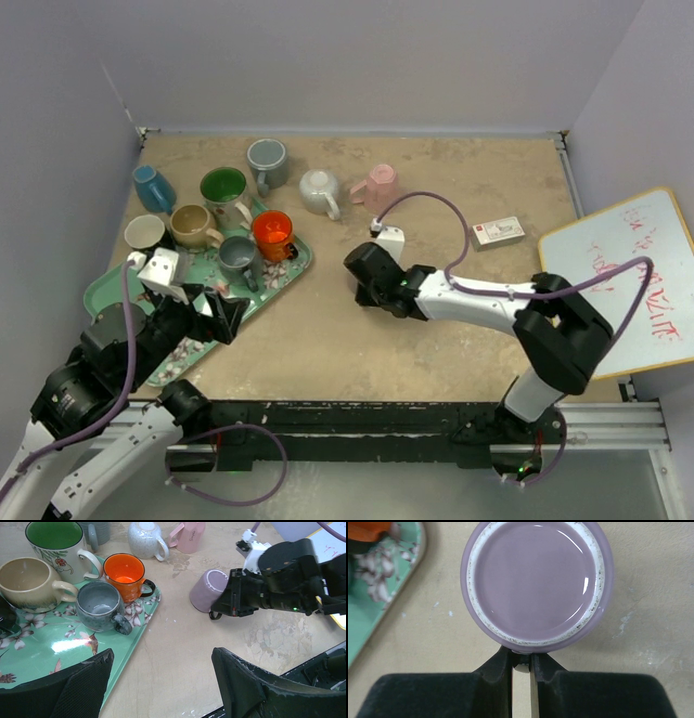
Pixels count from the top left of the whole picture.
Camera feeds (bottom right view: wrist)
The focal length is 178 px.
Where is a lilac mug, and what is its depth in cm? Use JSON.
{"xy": [535, 579], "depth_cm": 9.4}
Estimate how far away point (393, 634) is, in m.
0.239
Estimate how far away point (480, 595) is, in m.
0.097
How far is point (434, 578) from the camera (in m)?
0.205
